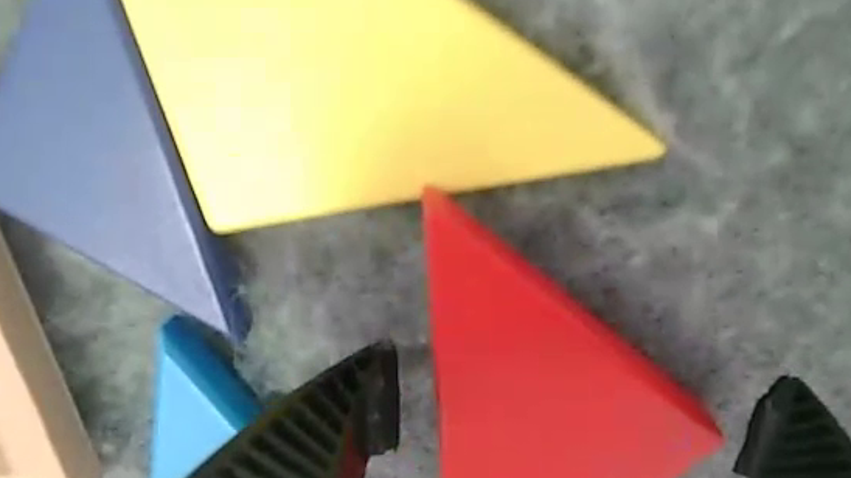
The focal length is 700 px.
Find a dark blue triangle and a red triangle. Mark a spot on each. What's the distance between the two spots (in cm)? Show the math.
Dark blue triangle: at (90, 148), depth ≈ 11.3 cm
Red triangle: at (533, 419), depth ≈ 12.6 cm
Gap across the image ≈ 8.7 cm
Depth gap = 12.6 − 11.3 = 1.3 cm
Distance = √(gap across the image² + depth gap²) = √(8.7² + 1.3²) = 8.8 cm
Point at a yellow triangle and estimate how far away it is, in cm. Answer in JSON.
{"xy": [333, 56], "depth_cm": 10.6}
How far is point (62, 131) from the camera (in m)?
0.113
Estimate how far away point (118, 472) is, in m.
0.144
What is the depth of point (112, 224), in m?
0.118
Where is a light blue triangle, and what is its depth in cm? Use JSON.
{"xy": [193, 404], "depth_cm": 12.8}
